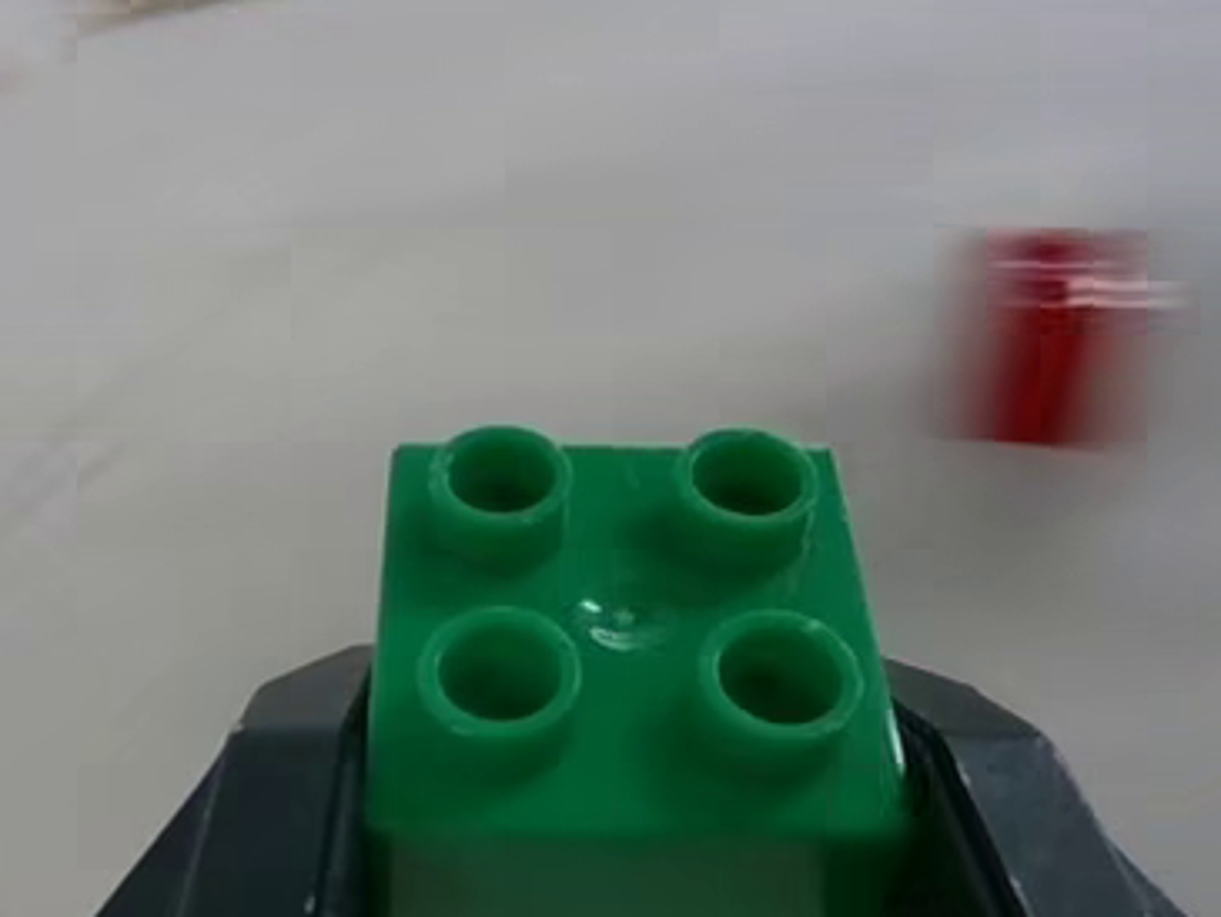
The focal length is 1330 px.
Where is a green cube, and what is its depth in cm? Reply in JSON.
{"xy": [627, 741], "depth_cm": 7.7}
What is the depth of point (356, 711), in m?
0.08
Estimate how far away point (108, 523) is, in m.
0.33
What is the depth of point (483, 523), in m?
0.08
